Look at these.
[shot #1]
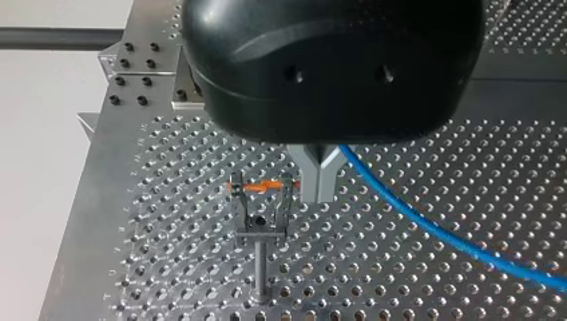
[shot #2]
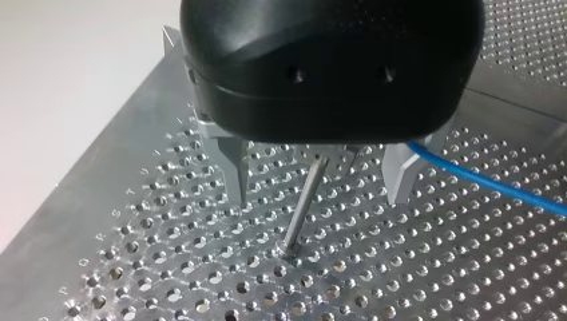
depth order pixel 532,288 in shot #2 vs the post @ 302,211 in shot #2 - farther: pixel 532,288 in shot #2
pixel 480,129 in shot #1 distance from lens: 45.2 cm
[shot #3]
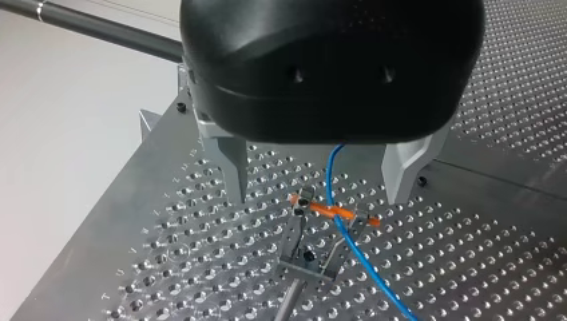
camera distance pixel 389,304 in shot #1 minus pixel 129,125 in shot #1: -9.2 cm
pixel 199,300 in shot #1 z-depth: 33.0 cm
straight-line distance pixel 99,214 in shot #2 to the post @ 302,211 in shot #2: 14.7 cm
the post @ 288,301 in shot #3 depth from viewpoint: 23.2 cm
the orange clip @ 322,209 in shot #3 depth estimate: 17.4 cm
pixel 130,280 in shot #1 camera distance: 33.6 cm
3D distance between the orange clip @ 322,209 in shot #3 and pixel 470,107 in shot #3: 45.7 cm
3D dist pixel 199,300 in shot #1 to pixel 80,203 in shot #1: 14.6 cm
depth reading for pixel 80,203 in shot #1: 37.3 cm
